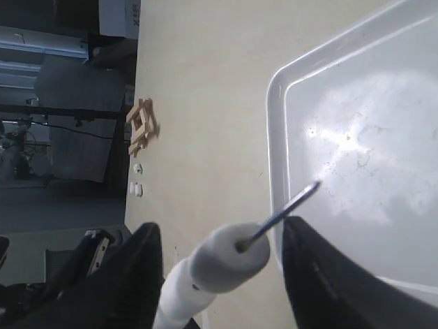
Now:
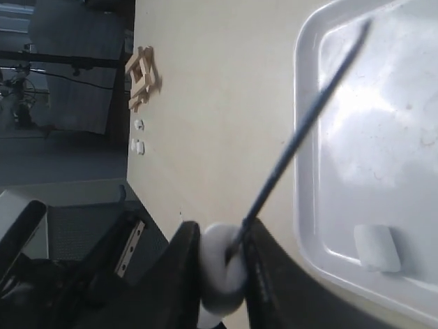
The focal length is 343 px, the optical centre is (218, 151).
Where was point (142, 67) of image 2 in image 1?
[142, 116]
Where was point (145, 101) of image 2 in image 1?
[144, 146]
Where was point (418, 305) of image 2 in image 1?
hidden
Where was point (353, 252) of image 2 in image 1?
hidden
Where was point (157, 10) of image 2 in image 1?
[156, 68]
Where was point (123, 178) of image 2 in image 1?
[121, 223]
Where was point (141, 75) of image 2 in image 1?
[140, 124]
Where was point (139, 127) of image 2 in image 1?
[138, 171]
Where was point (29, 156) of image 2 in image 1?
[28, 206]
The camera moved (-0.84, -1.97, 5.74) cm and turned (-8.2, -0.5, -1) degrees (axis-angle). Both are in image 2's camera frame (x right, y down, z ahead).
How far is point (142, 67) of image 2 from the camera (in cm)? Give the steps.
Match in image 1: (142, 116)
Lens distortion: small
Corrected for the turn = (142, 116) rotated by (8.2, 0.5, 1) degrees = (144, 64)
Parallax in y = 64 − 67 = -3 px, too small to triangulate
Depth ≈ 65.0 cm
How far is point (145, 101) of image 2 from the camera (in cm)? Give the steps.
Match in image 1: (144, 146)
Lens distortion: small
Corrected for the turn = (144, 146) rotated by (8.2, 0.5, 1) degrees = (147, 95)
Parallax in y = 95 − 101 = -6 px, too small to triangulate
Depth ≈ 70.0 cm
